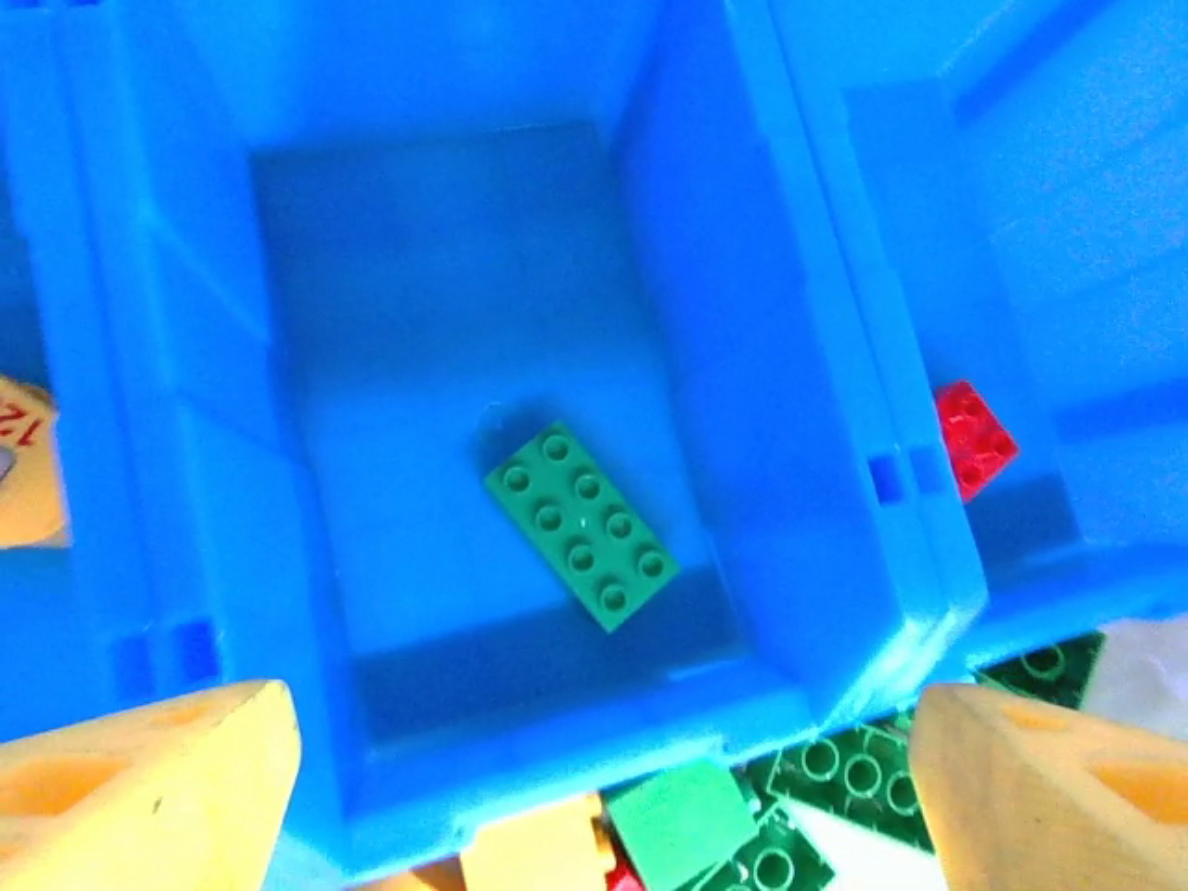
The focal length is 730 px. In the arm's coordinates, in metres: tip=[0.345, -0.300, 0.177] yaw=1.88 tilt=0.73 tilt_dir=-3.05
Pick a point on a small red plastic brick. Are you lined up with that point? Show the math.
Small red plastic brick: at (979, 444)
Going straight down, the gripper lands at: (514, 623)
Error right in the picture ≈ 0.152 m
Error up in the picture ≈ 0.061 m
Picture right, in the arm's axes = (cos(yaw), sin(yaw)) = (cos(1.88), sin(1.88)) = (-0.304, 0.953)
Picture up, in the arm's axes = (-sin(yaw), cos(yaw)) = (-0.953, -0.304)
Move = error right · picture right + error up · picture up = 0.152 · (-0.304, 0.953) + 0.061 · (-0.953, -0.304) = (-0.104, 0.126) m
New position = tip + move = (0.345, -0.300) + (-0.104, 0.126) = (0.241, -0.174) m
Distance to move = √((-0.104)² + 0.126²) = 0.163 m
Lined up (within 0.02 m)? 0.163 ≥ 0.02, so no
